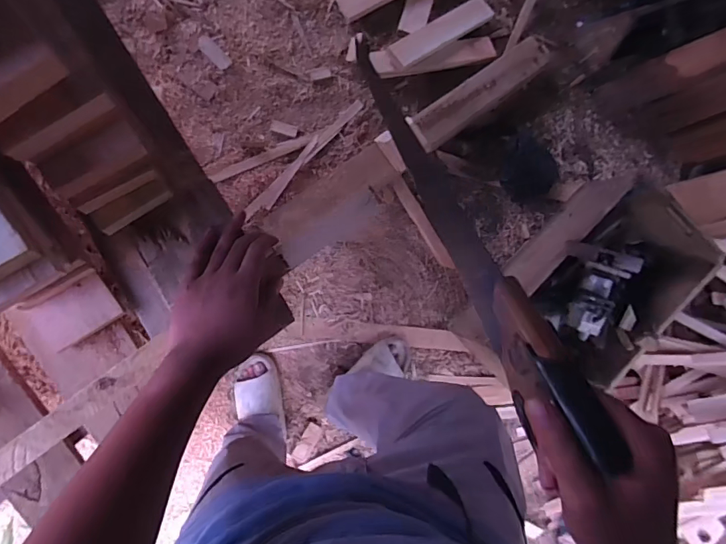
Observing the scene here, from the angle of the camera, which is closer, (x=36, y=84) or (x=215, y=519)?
(x=36, y=84)

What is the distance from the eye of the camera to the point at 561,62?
1.499m

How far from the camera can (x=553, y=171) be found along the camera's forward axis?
149.7 cm

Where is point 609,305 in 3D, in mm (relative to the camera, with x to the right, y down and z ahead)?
(576, 75, 1110)

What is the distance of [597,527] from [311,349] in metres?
1.038

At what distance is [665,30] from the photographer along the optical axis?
4.572 feet

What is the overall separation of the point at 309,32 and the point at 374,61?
214 millimetres

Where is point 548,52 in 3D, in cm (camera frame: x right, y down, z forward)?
(60.5, -72.5, 148.5)

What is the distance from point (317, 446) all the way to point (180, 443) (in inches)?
39.05

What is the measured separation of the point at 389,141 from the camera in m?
1.265

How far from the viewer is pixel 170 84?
1.178 meters

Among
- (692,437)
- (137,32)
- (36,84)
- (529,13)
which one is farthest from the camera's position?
(529,13)

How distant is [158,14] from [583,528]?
4.627ft

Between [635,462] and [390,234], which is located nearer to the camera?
[635,462]

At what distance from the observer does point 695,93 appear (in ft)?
4.785

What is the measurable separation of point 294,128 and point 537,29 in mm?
906

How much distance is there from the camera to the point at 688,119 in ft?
5.039

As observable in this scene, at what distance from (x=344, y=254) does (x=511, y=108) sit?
2.341ft

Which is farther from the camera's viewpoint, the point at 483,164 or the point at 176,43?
the point at 483,164

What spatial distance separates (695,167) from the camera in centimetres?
160.6

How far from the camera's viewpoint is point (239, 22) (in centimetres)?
124.1

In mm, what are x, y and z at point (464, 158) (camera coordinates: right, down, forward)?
(311, -355, 1405)

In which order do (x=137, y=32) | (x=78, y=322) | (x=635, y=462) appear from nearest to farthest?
1. (x=635, y=462)
2. (x=78, y=322)
3. (x=137, y=32)
